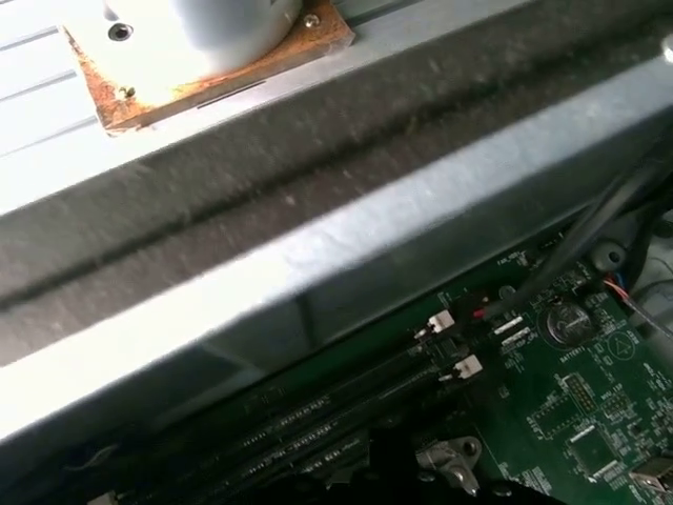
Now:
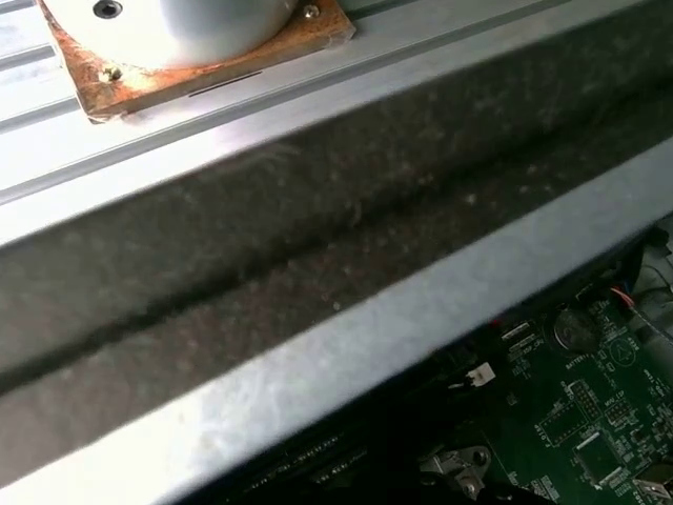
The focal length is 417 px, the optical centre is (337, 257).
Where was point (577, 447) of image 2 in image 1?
[571, 440]
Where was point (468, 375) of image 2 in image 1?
[455, 367]
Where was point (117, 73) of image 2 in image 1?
[131, 90]
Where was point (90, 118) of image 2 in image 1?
[108, 132]
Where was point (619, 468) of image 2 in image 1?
[615, 461]
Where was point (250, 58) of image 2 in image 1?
[253, 69]
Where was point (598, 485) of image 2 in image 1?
[592, 478]
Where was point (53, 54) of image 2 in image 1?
[75, 75]
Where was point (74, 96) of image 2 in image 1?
[94, 114]
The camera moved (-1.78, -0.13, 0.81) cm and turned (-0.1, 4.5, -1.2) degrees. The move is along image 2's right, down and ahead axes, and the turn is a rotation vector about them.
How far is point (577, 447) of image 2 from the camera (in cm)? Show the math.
Match in image 1: (571, 440)
Lens distortion: small
With the camera's turn undone = (571, 440) rotated by (0.1, -4.5, 1.2) degrees = (526, 436)
Parallax in x = 526 - 577 = -51 px
Pixels from centre = 526 - 337 = 189 px
Depth = (focal length * move right - pixels from centre * move ahead) / parallax = (417 * (-1.78) - 189 * 0.81) / (-51) = (-742.26 - 153.09) / (-51) = -895.35 / (-51) = 17.6 cm
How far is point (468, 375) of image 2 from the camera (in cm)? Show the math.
Match in image 1: (455, 367)
Lens distortion: small
With the camera's turn undone = (455, 367) rotated by (0.1, -4.5, 1.2) degrees = (418, 366)
Parallax in x = 418 - 468 = -50 px
Pixels from centre = 418 - 337 = 81 px
Depth = (focal length * move right - pixels from centre * move ahead) / parallax = (417 * (-1.78) - 81 * 0.81) / (-50) = (-742.26 - 65.61) / (-50) = -807.87 / (-50) = 16.2 cm
